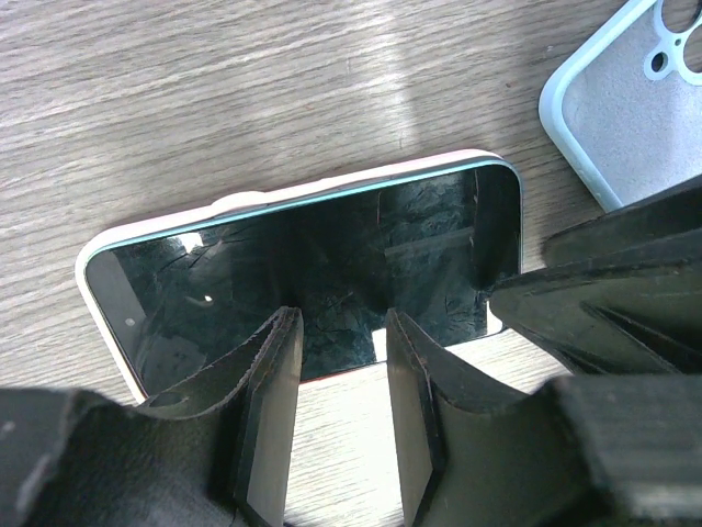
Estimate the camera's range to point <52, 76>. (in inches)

5.0 inches

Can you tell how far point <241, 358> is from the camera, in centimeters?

9.7 centimeters

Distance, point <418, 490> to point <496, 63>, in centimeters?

13.3 centimeters

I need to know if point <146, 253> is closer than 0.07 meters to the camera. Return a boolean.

false

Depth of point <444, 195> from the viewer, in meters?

0.143 meters

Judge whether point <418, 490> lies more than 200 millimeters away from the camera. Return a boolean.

false

